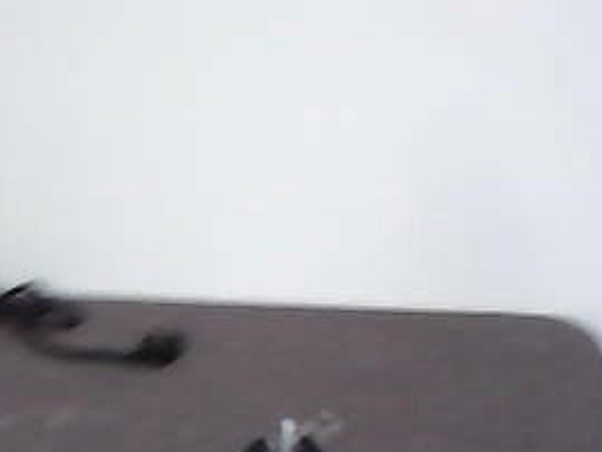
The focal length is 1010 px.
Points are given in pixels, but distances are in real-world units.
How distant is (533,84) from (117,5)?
37.3 cm

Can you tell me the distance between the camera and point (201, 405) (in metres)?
0.889

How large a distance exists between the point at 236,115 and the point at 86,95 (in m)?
0.136

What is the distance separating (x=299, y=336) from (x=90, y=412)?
0.744ft

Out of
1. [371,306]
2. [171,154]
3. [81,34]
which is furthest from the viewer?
[371,306]

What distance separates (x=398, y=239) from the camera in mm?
997

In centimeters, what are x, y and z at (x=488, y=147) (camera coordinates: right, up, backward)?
(17.4, 7.3, -94.9)

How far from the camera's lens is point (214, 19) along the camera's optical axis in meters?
0.879

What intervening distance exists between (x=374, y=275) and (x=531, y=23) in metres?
0.288

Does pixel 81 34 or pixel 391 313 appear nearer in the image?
pixel 81 34

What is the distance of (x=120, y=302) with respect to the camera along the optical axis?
101.5 centimetres

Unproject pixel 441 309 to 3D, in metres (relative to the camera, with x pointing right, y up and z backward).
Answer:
(0.145, -0.086, -1.044)

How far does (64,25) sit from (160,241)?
0.228 meters

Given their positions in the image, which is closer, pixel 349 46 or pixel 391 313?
pixel 349 46

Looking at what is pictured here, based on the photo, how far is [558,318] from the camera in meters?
1.048

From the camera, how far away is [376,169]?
0.957 m

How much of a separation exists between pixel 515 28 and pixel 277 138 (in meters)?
0.232

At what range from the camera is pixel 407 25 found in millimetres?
888

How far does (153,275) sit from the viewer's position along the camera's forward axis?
39.74 inches

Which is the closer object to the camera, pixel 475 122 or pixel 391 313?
pixel 475 122

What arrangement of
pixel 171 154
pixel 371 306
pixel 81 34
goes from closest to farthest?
pixel 81 34
pixel 171 154
pixel 371 306

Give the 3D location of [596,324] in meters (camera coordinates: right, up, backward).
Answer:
(0.306, -0.103, -1.052)

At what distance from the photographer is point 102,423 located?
2.808 feet
